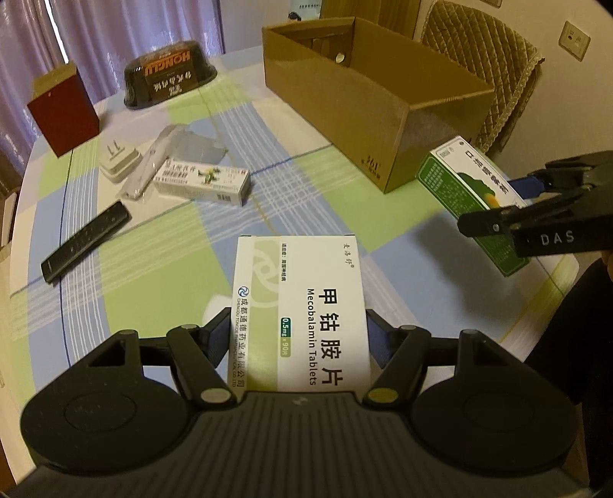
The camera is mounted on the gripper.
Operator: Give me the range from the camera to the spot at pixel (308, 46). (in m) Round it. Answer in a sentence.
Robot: The spot at pixel (308, 46) sits 0.45 m from the camera.
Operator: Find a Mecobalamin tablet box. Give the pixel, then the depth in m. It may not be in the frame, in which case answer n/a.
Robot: (303, 306), 0.14 m
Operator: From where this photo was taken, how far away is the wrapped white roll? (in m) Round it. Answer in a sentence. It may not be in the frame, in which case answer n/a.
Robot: n/a
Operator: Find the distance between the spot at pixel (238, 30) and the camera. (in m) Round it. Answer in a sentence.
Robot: From the lens, the spot at pixel (238, 30) is about 0.98 m away.
